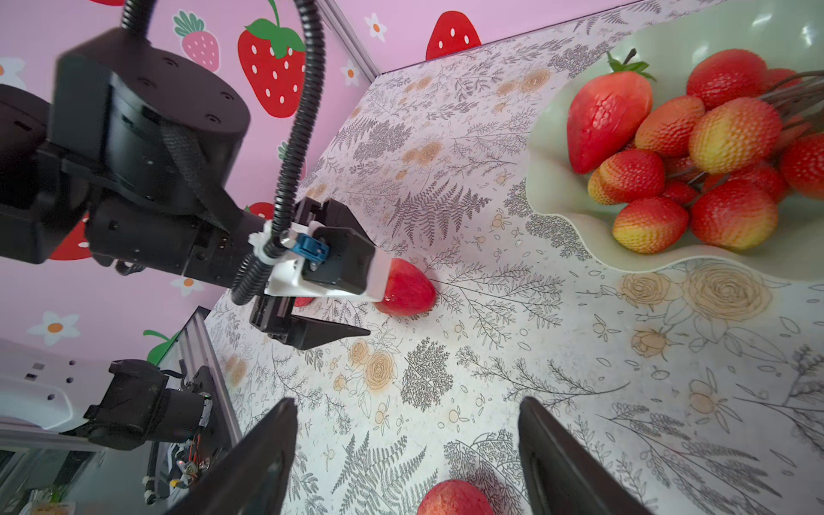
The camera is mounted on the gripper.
Operator: Is the large red-yellow fruit at pixel [734, 138] on the gripper's right or left side? Reply in plain English.
Robot: With the gripper as reference, the large red-yellow fruit at pixel [734, 138] sits to the right.
Operator: From the wrist camera view, how far is the rough red round fruit at pixel [410, 295] from the fingertips in centimetres? Reply in plain English.
Robot: The gap between the jaw tips and the rough red round fruit at pixel [410, 295] is about 21.0 centimetres.
Operator: In the wrist cam view, is the large red-yellow fruit at pixel [734, 138] up or down from where the gripper points, and by how much in centimetres? Reply in plain English.
Robot: The gripper's vertical error to the large red-yellow fruit at pixel [734, 138], expressed in its own frame, is 6.8 centimetres up.
Operator: Robot, how far forward along the gripper's axis is the large red-yellow fruit at pixel [734, 138] from your fingertips in centimetres? Reply in plain English.
Robot: For the fingertips to be even with the large red-yellow fruit at pixel [734, 138], the arm must advance 10.5 centimetres.
